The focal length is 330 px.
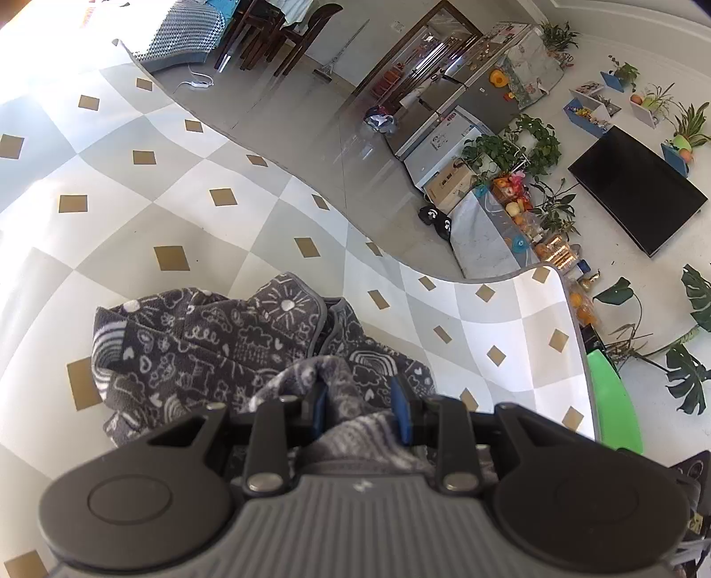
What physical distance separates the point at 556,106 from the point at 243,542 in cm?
307.6

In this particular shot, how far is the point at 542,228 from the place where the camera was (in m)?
1.72

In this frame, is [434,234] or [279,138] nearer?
[279,138]

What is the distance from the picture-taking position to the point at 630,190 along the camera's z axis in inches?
52.65

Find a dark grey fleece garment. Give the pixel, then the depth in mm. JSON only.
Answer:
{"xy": [213, 347], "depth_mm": 274}

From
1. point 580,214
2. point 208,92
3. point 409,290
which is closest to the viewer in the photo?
point 409,290

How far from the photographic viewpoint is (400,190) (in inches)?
85.23

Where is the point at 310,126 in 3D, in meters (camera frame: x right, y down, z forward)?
(-0.330, -1.141, 1.868)

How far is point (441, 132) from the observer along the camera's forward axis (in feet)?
7.75

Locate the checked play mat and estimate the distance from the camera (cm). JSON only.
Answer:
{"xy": [133, 200], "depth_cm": 36.3}

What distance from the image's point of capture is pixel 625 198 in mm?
1364

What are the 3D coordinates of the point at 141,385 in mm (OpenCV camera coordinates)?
(-171, 61, 210)

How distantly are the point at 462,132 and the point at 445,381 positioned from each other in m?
2.20

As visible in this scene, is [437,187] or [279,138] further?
[437,187]

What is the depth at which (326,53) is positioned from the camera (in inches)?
134.50

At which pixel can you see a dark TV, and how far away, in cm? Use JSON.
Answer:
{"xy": [635, 190], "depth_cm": 130.3}

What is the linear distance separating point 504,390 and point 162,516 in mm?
735

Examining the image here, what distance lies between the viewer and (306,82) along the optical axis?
2.74 metres

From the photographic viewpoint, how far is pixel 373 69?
3.69m

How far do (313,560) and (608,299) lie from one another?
60.54 inches
